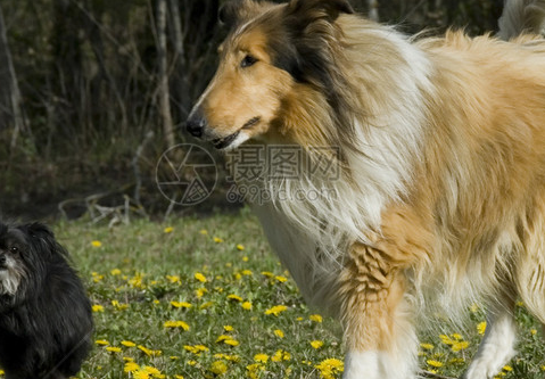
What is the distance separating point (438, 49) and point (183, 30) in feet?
36.8

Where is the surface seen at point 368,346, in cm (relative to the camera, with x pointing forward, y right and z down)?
(445, 40, 65)

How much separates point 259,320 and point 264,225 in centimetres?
203

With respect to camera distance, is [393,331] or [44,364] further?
[44,364]

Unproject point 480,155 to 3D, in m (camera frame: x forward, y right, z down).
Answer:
(4.88, 0.95, -0.16)

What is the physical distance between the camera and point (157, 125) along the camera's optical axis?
48.8 ft

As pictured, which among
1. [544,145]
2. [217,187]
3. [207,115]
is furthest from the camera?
[217,187]

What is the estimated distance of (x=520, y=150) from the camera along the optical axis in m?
5.03

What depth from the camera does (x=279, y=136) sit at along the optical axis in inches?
178

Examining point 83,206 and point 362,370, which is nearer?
point 362,370

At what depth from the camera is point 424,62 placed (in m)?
4.81

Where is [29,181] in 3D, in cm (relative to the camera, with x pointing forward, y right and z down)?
(1484, -340, -11)

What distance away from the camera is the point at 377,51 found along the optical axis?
4616mm

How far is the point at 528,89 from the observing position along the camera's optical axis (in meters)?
5.23

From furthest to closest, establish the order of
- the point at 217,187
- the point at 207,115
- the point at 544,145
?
the point at 217,187
the point at 544,145
the point at 207,115

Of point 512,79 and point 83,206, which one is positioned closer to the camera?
point 512,79

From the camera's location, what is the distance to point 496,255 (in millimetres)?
5182

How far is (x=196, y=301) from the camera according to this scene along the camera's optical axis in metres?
7.20

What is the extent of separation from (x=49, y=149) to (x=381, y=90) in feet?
37.1

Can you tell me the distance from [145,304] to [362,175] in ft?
10.4

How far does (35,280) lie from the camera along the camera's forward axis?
556 centimetres

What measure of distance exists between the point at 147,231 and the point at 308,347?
16.5 ft

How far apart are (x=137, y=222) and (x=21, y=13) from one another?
44.7 feet
